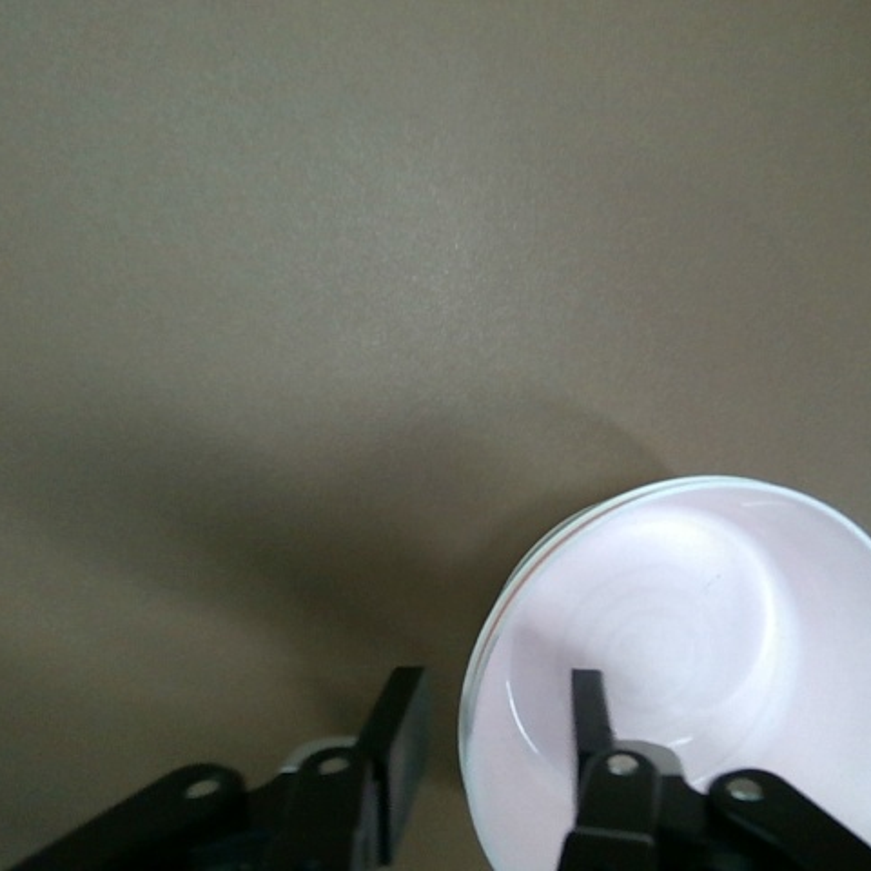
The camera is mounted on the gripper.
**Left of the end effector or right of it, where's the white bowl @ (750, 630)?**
right

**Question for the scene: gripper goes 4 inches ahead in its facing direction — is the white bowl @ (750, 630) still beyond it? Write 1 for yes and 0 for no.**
0

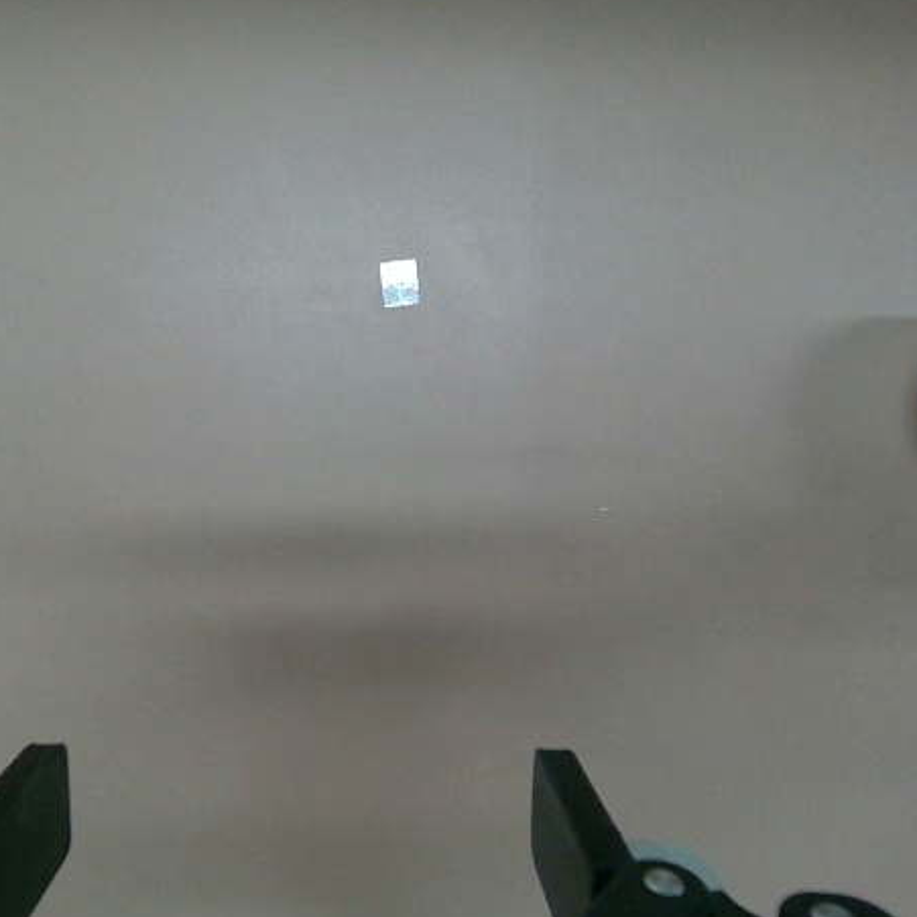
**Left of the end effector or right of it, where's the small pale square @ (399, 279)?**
right

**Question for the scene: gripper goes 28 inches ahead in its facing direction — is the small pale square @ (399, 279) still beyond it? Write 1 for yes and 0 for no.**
0

